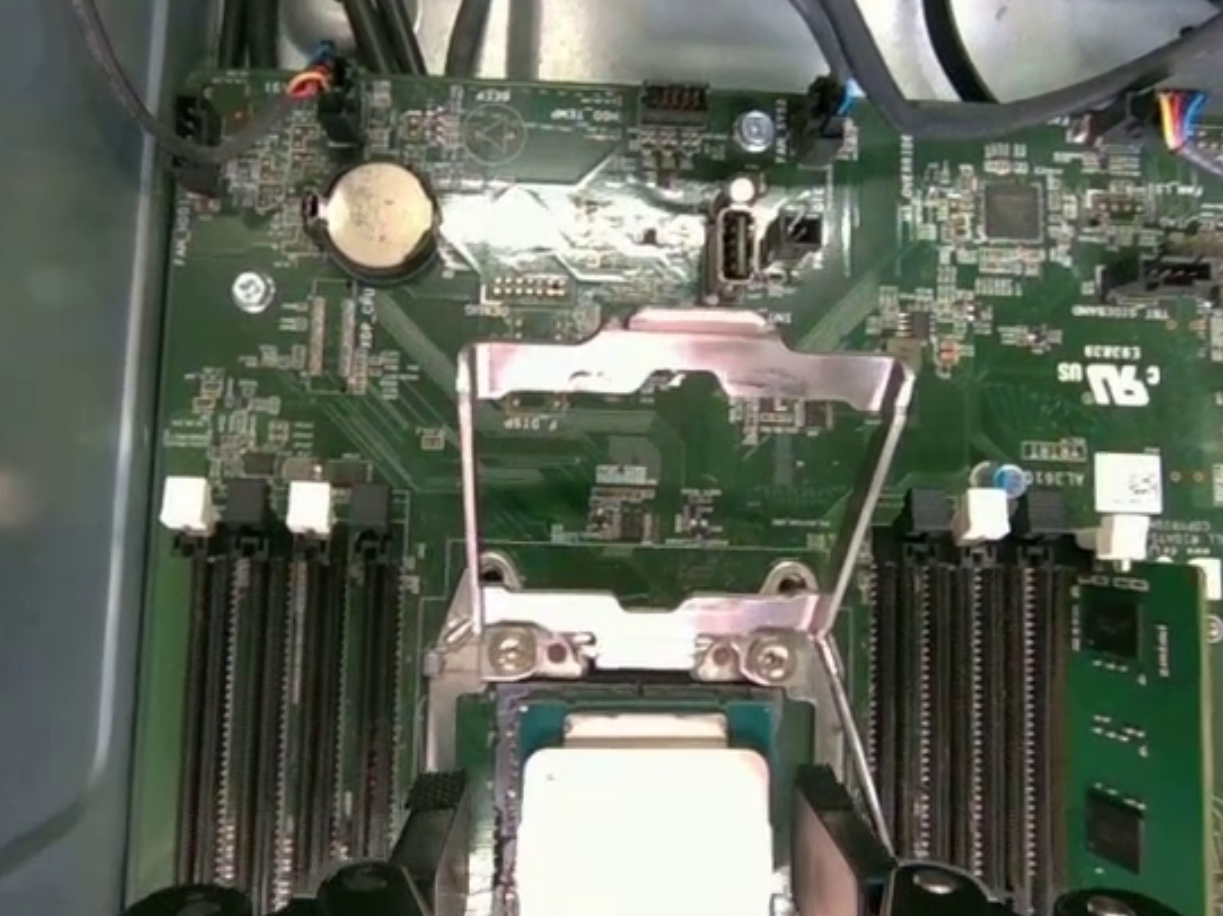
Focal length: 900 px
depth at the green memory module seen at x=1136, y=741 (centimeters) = 14.5
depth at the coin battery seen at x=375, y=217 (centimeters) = 16.4
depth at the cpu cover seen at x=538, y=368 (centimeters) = 16.6
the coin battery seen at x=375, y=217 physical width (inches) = 0.9
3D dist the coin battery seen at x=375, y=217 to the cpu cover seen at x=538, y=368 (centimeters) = 4.1
